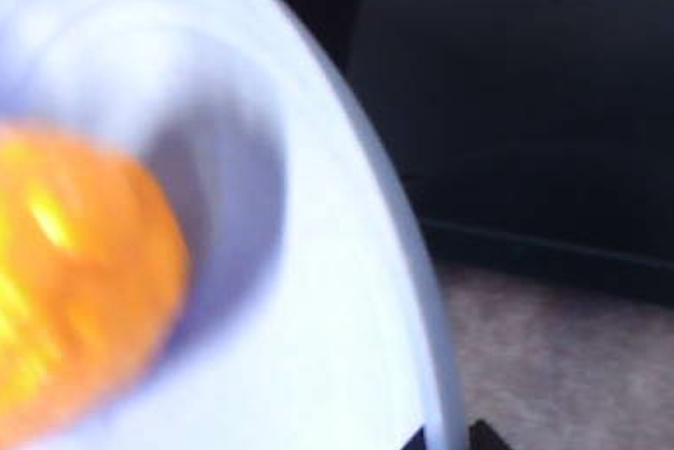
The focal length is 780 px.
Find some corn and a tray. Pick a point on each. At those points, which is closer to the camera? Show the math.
Corn: at (28, 295), depth ≈ 14.6 cm
Tray: at (662, 67), depth ≈ 19.3 cm
Comparison: 14.6 < 19.3
Closer: corn
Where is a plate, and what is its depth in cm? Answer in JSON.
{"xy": [281, 365], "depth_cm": 15.1}
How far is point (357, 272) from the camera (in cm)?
13.4
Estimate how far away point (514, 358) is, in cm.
21.2
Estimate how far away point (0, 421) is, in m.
0.161
